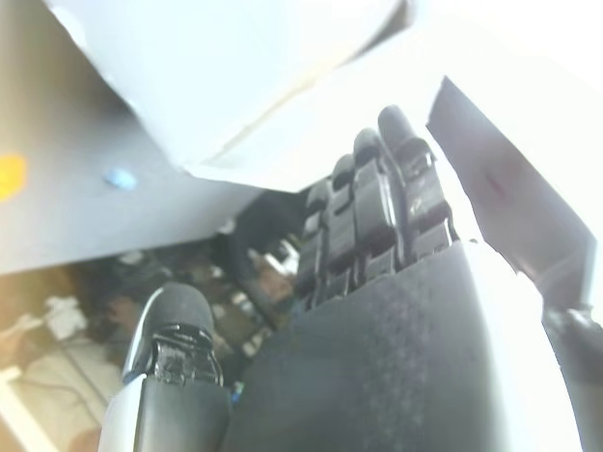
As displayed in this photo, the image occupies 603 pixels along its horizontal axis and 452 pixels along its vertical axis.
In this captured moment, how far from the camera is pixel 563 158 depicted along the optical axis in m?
0.381

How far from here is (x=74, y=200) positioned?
38.9 cm

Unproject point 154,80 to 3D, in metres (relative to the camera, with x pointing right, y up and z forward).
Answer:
(-0.067, 0.067, 0.154)

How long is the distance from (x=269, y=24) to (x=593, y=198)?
1.493ft

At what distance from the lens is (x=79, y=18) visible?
0.163 m

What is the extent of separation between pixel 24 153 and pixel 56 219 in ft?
0.414

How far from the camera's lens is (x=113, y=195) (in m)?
0.430

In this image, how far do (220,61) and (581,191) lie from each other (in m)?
0.465

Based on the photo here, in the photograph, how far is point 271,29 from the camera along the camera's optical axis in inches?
5.40

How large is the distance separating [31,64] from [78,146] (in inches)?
4.03

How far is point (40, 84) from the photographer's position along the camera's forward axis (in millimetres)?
250

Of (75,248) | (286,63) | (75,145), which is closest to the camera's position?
(286,63)

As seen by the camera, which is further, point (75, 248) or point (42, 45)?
point (75, 248)

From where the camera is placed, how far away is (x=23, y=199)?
0.334 metres

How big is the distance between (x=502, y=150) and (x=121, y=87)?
49.1 cm

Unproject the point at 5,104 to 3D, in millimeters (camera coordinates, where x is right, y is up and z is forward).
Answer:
(-217, 89, 244)

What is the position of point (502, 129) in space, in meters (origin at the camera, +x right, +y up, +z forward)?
(0.286, 0.138, 0.441)

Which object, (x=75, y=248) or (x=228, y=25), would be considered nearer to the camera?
(x=228, y=25)

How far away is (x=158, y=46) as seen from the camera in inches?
5.98

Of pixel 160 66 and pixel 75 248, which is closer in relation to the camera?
pixel 160 66

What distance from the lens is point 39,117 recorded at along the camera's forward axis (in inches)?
10.69

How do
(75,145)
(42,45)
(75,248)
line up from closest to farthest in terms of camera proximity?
1. (42,45)
2. (75,145)
3. (75,248)

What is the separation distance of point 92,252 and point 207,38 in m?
0.479
